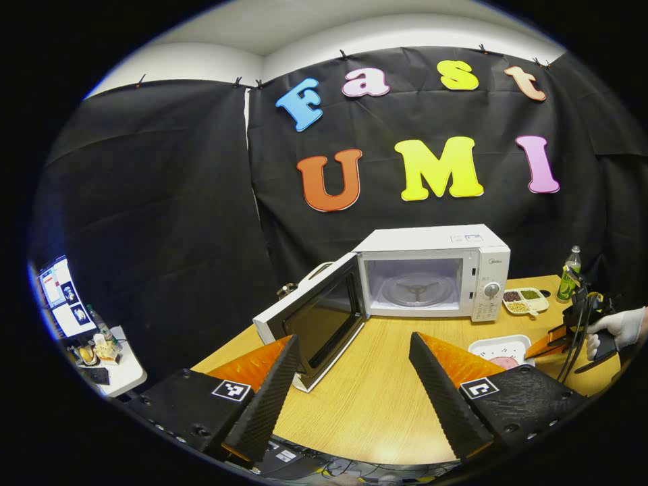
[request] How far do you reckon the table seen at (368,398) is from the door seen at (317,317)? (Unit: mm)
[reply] 227 mm
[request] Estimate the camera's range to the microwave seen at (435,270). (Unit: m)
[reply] 0.642 m
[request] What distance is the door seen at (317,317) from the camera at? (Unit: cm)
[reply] 43.1 cm
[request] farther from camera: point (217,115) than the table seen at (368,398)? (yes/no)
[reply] yes
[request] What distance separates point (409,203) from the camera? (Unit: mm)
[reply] 839 mm
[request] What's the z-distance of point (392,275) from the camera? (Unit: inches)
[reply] 27.4 in
